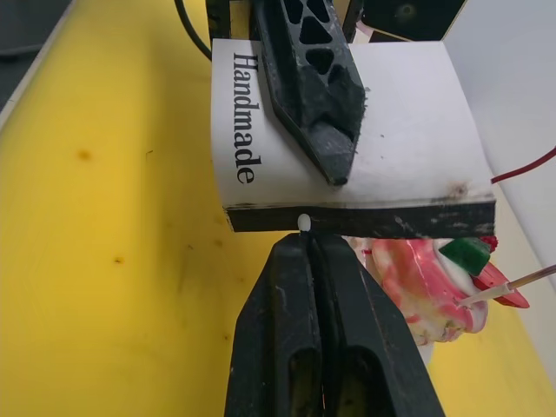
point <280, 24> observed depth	102 mm.
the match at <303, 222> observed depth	102 mm.
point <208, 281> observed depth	175 mm.
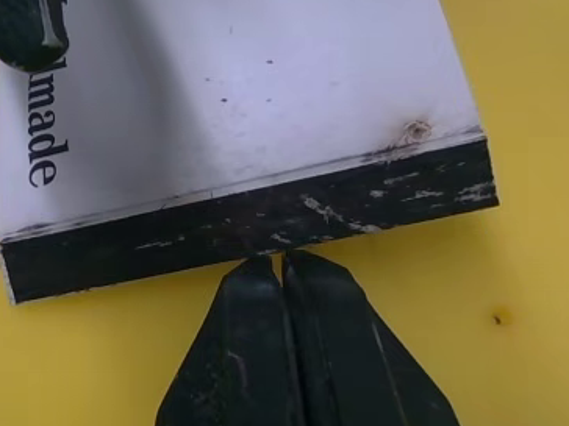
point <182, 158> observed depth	104 mm.
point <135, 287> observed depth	106 mm.
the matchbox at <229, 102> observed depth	107 mm.
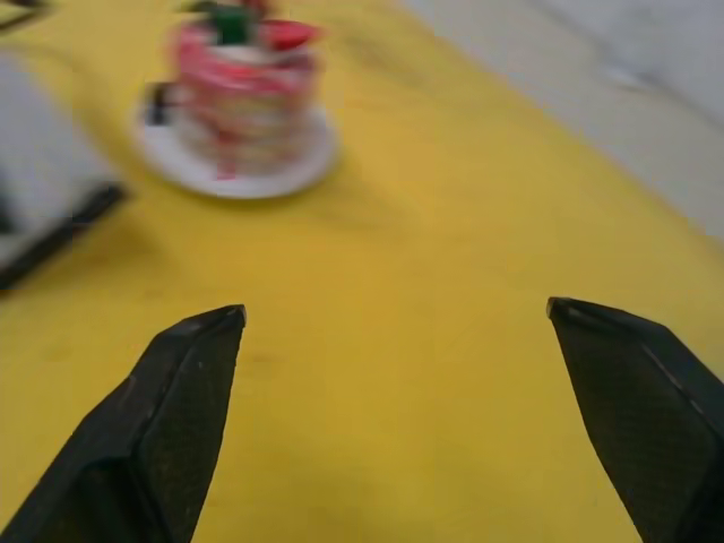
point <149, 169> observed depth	252 mm.
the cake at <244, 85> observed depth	213 mm.
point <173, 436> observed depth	65 mm.
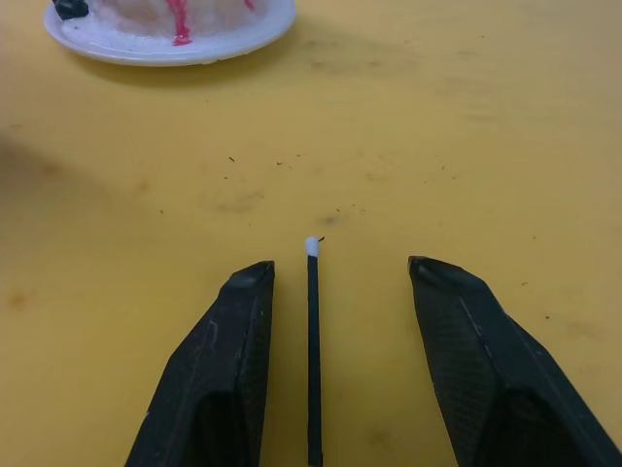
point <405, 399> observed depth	89 mm.
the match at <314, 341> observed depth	97 mm.
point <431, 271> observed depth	88 mm.
